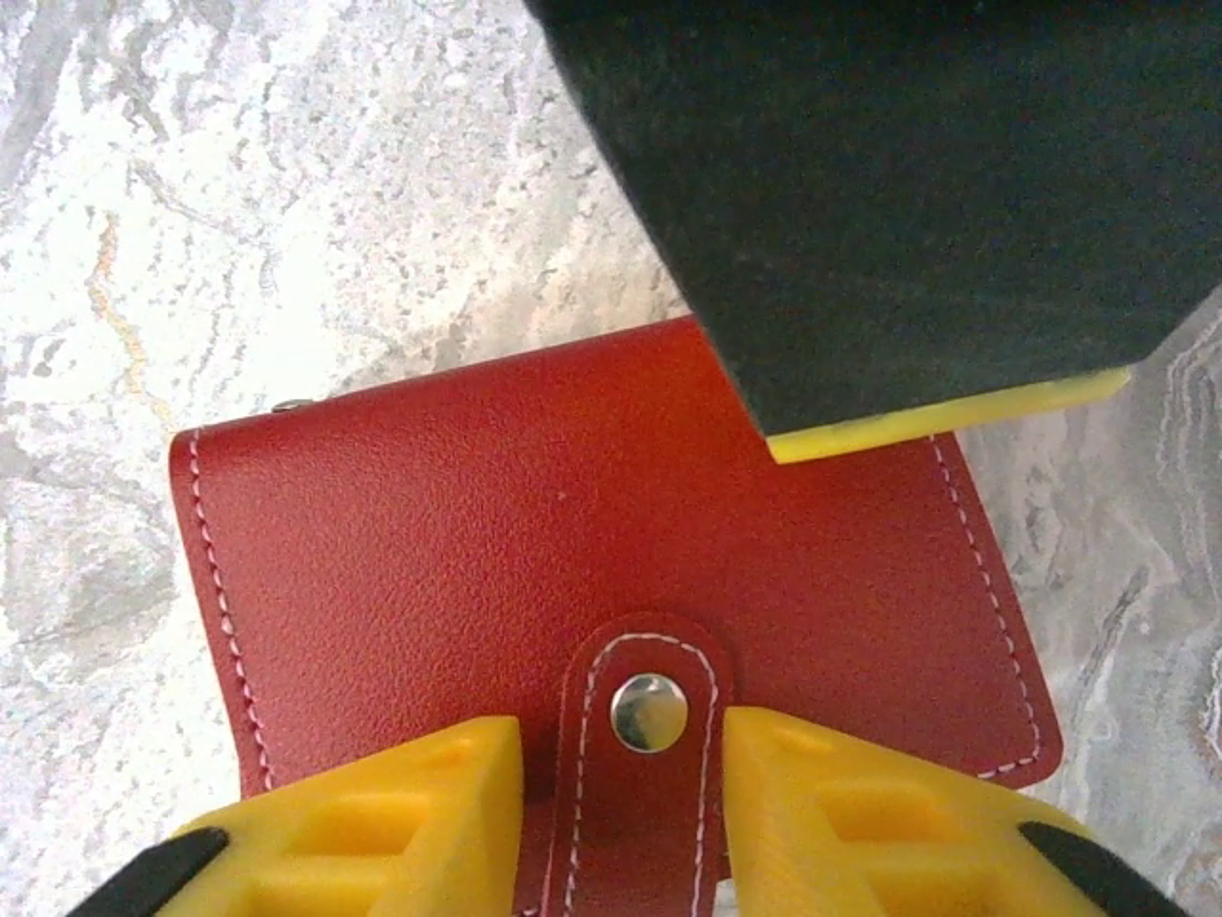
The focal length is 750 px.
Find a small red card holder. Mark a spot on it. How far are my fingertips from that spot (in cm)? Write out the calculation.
Where the fingertips would meet: at (621, 741), depth ≈ 9.3 cm
Small red card holder: at (524, 533), depth ≈ 9.8 cm
Ahead = object depth − fingertip depth = 9.8 − 9.3 = 0.5 cm
Right of the fingertips ≈ -1.3 cm
Down from the fingertips ≈ -2.6 cm
Straight-line distance = √(ahead² + right² + down²) = √(0.5² + (-1.3)² + (-2.6)²) = 2.9 cm
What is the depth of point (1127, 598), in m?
0.12
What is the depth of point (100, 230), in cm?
12.2
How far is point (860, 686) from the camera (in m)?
0.10
